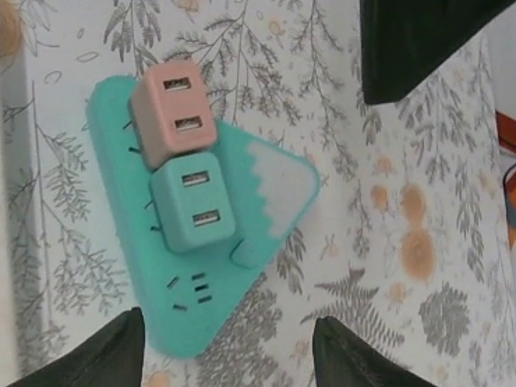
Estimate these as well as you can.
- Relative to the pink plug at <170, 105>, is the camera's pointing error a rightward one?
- Yes.
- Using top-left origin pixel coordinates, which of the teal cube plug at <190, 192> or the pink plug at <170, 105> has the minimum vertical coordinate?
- The pink plug.
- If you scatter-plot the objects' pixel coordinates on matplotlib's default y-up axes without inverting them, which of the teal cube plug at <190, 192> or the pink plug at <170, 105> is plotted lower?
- The pink plug.
